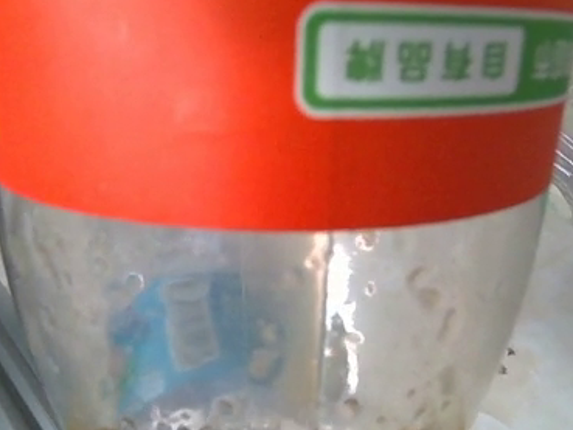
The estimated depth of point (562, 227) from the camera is 26.0 cm.
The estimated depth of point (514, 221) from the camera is 6.3 cm.
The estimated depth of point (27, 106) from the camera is 5.4 cm.
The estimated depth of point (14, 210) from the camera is 6.0 cm.
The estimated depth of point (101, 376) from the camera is 6.1 cm.
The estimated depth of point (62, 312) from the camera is 6.1 cm.
